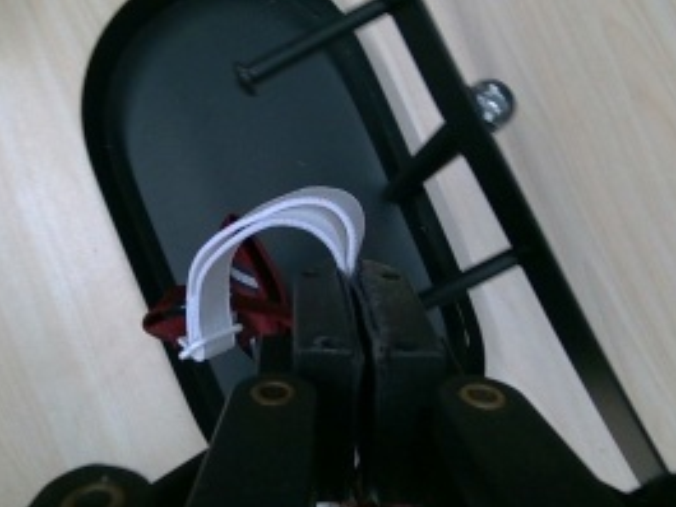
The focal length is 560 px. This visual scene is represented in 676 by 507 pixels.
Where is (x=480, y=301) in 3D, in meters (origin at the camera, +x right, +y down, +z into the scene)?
(0.079, 0.027, 0.316)

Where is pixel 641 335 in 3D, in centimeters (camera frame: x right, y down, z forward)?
(16.8, 4.6, 32.1)

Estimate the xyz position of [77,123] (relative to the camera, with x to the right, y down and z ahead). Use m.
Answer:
(-0.148, -0.074, 0.304)

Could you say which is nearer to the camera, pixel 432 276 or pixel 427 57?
pixel 427 57

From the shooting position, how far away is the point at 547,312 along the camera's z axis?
0.143 m

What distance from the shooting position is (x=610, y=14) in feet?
1.061

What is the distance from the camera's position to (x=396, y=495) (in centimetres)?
8.1

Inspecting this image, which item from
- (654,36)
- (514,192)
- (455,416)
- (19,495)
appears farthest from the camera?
(654,36)

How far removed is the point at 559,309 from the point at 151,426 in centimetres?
24.7

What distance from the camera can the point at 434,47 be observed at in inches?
4.84

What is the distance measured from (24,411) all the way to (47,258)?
0.292ft

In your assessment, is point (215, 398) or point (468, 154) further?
point (215, 398)

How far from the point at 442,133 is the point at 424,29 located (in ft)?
0.166

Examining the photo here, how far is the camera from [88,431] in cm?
30.1

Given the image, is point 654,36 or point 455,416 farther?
point 654,36

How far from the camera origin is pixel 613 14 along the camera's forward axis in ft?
1.061

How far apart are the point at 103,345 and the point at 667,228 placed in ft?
1.058

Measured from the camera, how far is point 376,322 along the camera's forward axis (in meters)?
0.086

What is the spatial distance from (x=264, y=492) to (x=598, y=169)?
0.315 m

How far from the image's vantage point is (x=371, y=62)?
31.4cm

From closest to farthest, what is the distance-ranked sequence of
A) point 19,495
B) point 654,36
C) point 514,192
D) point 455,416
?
point 455,416 < point 514,192 < point 19,495 < point 654,36

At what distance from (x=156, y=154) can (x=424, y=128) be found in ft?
0.494

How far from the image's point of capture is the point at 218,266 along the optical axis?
15.3 centimetres
